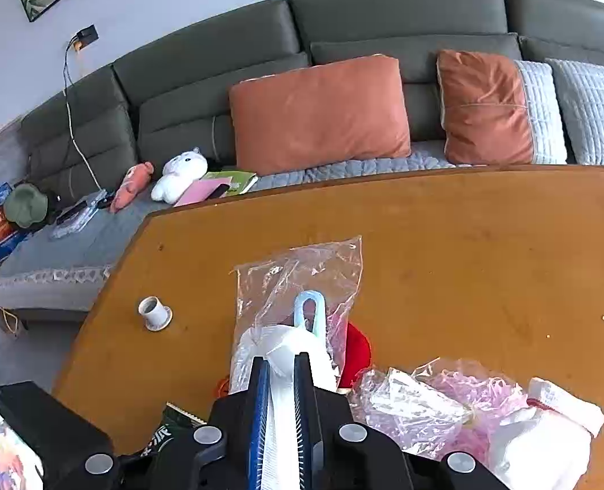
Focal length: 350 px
closer one? the spot at (284,80) / the spot at (192,239)
=> The spot at (192,239).
Which sits in front relative to the camera, the spot at (125,285) or the spot at (572,292)?
=> The spot at (572,292).
What's the distance from my viewpoint to the spot at (179,170)?
=> 110.9 cm.
